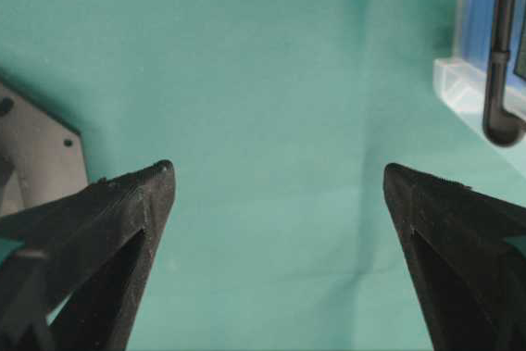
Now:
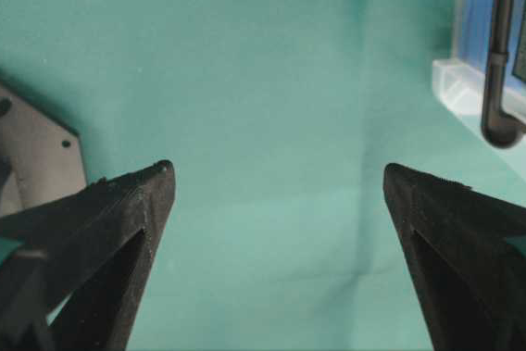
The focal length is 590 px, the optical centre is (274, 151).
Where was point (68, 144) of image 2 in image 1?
[70, 143]
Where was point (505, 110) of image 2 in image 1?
[506, 109]
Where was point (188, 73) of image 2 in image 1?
[189, 72]
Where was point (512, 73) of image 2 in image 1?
[514, 72]
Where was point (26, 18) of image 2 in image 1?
[27, 18]
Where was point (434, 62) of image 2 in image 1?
[436, 61]
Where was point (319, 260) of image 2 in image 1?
[320, 260]
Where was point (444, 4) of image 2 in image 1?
[445, 3]
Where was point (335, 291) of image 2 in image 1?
[336, 290]
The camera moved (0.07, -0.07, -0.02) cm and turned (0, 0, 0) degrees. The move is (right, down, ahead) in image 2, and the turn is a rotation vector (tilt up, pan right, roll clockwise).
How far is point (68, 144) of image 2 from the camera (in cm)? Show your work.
In image 1: (70, 143)
Lens distortion: small
With the camera's turn undone = (70, 143) rotated by (0, 0, 0) degrees = (70, 143)
Parallax in x = 70 - 68 = 2 px, too small to triangulate
Estimated depth ~ 36.4 cm
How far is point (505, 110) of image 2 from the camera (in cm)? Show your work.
In image 1: (506, 109)
Lens distortion: small
With the camera's turn undone = (506, 109) rotated by (0, 0, 0) degrees = (506, 109)
Parallax in x = 506 - 505 = 1 px, too small to triangulate
Estimated depth ~ 30.3 cm
